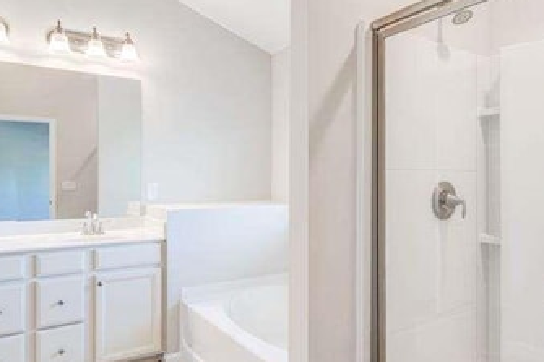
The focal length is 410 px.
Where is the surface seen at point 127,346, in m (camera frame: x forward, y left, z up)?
(2.61, 0.87, -1.02)

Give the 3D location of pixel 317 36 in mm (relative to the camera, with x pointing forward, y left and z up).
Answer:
(1385, -163, 495)

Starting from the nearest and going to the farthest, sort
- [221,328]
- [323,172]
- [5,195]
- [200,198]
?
1. [323,172]
2. [221,328]
3. [5,195]
4. [200,198]

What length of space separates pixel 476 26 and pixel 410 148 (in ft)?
1.72

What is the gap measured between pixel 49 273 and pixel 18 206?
63 cm

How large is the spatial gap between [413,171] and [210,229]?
1646mm

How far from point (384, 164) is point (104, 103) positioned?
225cm

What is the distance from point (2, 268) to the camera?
7.59 ft

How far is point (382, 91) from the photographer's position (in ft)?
4.83

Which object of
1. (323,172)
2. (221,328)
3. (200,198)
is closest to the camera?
(323,172)

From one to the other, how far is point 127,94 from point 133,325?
62.5 inches

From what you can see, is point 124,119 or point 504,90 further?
point 124,119

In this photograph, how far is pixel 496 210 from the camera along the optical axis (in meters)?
1.60

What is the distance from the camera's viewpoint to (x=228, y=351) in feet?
7.07

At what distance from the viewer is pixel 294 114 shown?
1440 mm

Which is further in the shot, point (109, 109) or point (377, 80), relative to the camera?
point (109, 109)

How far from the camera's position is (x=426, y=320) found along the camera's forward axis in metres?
1.59

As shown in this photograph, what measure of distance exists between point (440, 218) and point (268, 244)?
1612 millimetres

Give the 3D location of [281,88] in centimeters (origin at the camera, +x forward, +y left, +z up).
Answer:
(350, -10, 80)

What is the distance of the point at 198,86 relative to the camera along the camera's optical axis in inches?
130

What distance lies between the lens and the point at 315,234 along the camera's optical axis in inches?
55.3

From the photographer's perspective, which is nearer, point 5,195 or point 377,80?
point 377,80

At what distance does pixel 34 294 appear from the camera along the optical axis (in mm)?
2396
